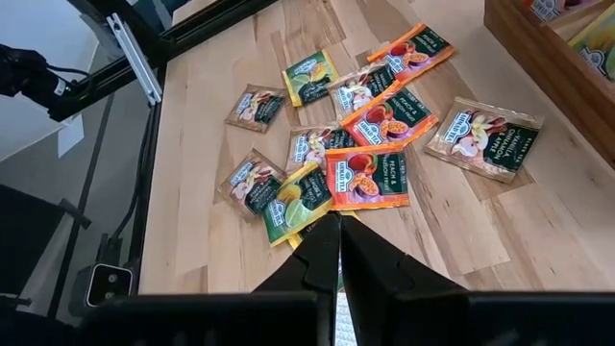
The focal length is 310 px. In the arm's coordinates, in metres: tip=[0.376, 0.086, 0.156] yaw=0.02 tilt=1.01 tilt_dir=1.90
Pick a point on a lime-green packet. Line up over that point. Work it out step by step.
Lime-green packet: pixel (302, 203)
Going straight down, the gripper lands at: (421, 305)
Error right in the picture ≈ -0.093 m
Error up in the picture ≈ 0.099 m
Picture right, in the arm's axes = (cos(yaw), sin(yaw)) = (cos(0.02), sin(0.02)) = (1.000, 0.020)
Picture up, in the arm's axes = (-sin(yaw), cos(yaw)) = (-0.020, 1.000)
Move = error right × picture right + error up × picture up = -0.093 × (1.000, 0.020) + 0.099 × (-0.020, 1.000) = (-0.095, 0.097) m
New position = tip + move = (0.376, 0.086) + (-0.095, 0.097) = (0.281, 0.183) m
Length of the move = √((-0.095)² + 0.097²) = 0.136 m
Lined up already (within 0.02 m)? 0.136 ≥ 0.02, so no
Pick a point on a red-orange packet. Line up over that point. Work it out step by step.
Red-orange packet: pixel (366, 168)
Going straight down, the gripper lands at: (421, 305)
Error right in the picture ≈ -0.027 m
Error up in the picture ≈ 0.123 m
Picture right, in the arm's axes = (cos(yaw), sin(yaw)) = (cos(0.02), sin(0.02)) = (1.000, 0.020)
Picture up, in the arm's axes = (-sin(yaw), cos(yaw)) = (-0.020, 1.000)
Move = error right × picture right + error up × picture up = -0.027 × (1.000, 0.020) + 0.123 × (-0.020, 1.000) = (-0.029, 0.122) m
New position = tip + move = (0.376, 0.086) + (-0.029, 0.122) = (0.347, 0.208) m
Length of the move = √((-0.029)² + 0.122²) = 0.125 m
Lined up already (within 0.02 m)? 0.125 ≥ 0.02, so no
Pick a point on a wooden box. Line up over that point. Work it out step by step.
Wooden box: pixel (575, 86)
Going straight down, the gripper lands at: (421, 305)
Error right in the picture ≈ 0.144 m
Error up in the picture ≈ 0.138 m
Picture right, in the arm's axes = (cos(yaw), sin(yaw)) = (cos(0.02), sin(0.02)) = (1.000, 0.020)
Picture up, in the arm's axes = (-sin(yaw), cos(yaw)) = (-0.020, 1.000)
Move = error right × picture right + error up × picture up = 0.144 × (1.000, 0.020) + 0.138 × (-0.020, 1.000) = (0.141, 0.141) m
New position = tip + move = (0.376, 0.086) + (0.141, 0.141) = (0.517, 0.227) m
Length of the move = √(0.141² + 0.141²) = 0.199 m
Lined up already (within 0.02 m)? 0.199 ≥ 0.02, so no
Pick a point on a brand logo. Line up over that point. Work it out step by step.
Brand logo: pixel (457, 131)
Going straight down, the gripper lands at: (421, 305)
Error right in the picture ≈ 0.060 m
Error up in the picture ≈ 0.143 m
Picture right, in the arm's axes = (cos(yaw), sin(yaw)) = (cos(0.02), sin(0.02)) = (1.000, 0.020)
Picture up, in the arm's axes = (-sin(yaw), cos(yaw)) = (-0.020, 1.000)
Move = error right × picture right + error up × picture up = 0.060 × (1.000, 0.020) + 0.143 × (-0.020, 1.000) = (0.057, 0.144) m
New position = tip + move = (0.376, 0.086) + (0.057, 0.144) = (0.433, 0.230) m
Length of the move = √(0.057² + 0.144²) = 0.155 m
Lined up already (within 0.02 m)? 0.155 ≥ 0.02, so no
